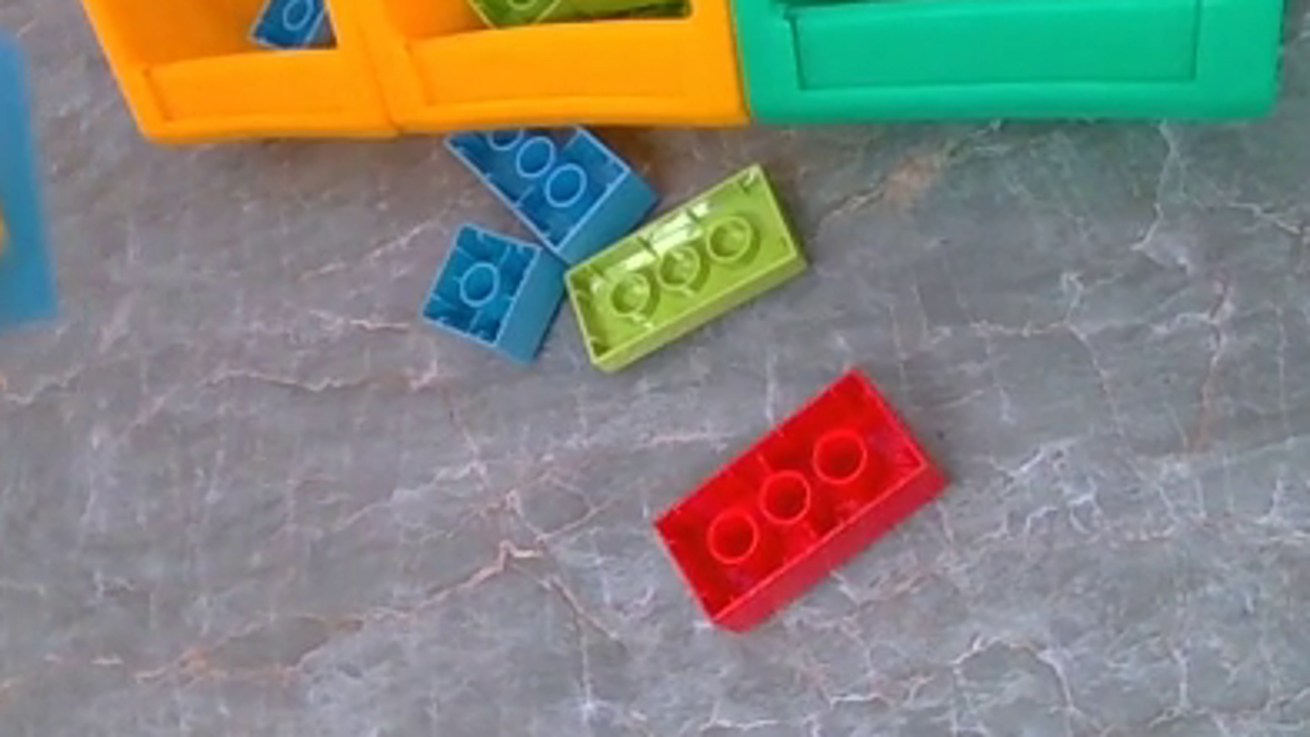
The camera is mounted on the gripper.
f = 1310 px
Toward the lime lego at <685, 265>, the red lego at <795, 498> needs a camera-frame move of 0.9 inches left, 2.5 inches up and 1.7 inches forward.
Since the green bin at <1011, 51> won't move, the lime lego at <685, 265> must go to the right in the image to meet it.
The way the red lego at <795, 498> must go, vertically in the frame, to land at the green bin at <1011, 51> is up.
